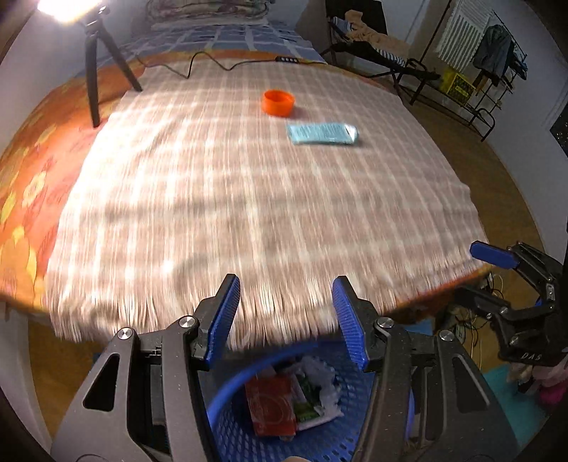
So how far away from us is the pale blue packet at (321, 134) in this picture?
approximately 27.3 centimeters

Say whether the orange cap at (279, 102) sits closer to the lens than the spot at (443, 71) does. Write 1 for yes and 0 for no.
1

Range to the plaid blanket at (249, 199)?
approximately 20.6 centimeters

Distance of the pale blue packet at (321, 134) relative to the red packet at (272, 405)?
approximately 44.7 centimeters

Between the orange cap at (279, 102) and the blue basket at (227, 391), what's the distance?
approximately 37.4 centimeters

